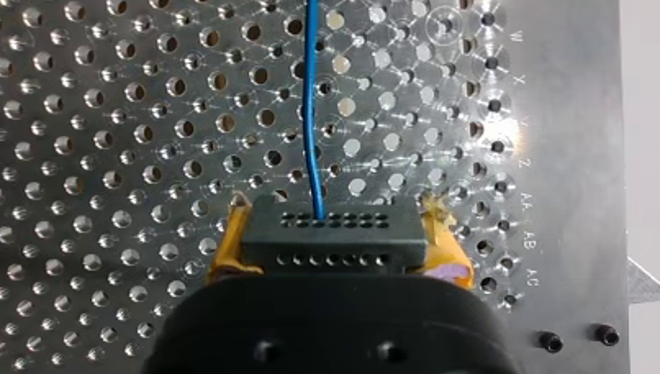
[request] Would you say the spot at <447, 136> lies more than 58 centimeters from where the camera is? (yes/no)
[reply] no
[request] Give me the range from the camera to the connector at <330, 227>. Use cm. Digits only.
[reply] 11.2
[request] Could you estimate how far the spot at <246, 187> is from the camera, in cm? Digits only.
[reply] 26.1
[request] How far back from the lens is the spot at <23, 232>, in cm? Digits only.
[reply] 26.5
